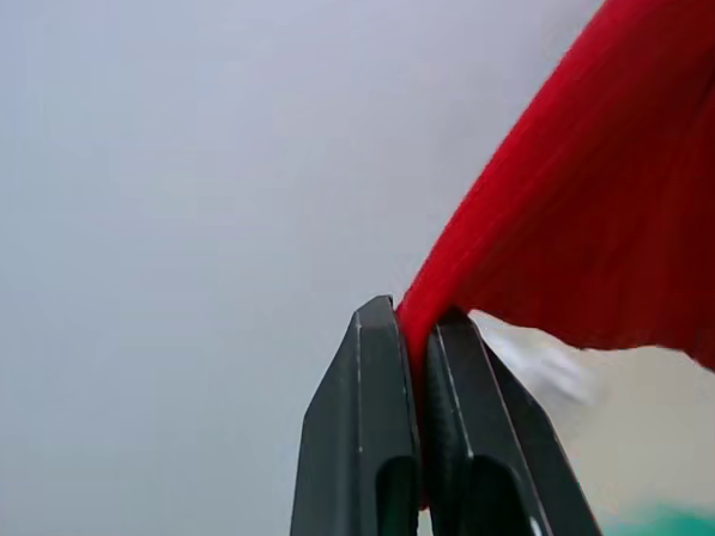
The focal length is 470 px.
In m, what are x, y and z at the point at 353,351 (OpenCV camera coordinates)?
(-0.001, 0.013, 0.071)

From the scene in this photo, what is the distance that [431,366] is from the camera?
72 mm

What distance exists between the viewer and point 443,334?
0.241ft

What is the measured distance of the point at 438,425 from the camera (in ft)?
0.218

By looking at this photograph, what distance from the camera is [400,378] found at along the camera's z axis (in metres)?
0.067

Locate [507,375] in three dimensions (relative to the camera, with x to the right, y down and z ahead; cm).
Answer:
(2.2, 1.6, 6.9)

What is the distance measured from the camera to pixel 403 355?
70 millimetres

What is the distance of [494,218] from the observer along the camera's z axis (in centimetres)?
7.6

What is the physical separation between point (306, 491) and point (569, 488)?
0.032 meters

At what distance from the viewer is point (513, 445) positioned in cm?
6.0

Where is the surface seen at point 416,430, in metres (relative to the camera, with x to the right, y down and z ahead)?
(0.008, 0.021, 0.061)

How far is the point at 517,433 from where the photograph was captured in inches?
2.41

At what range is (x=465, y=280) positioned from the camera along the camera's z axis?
0.079 metres
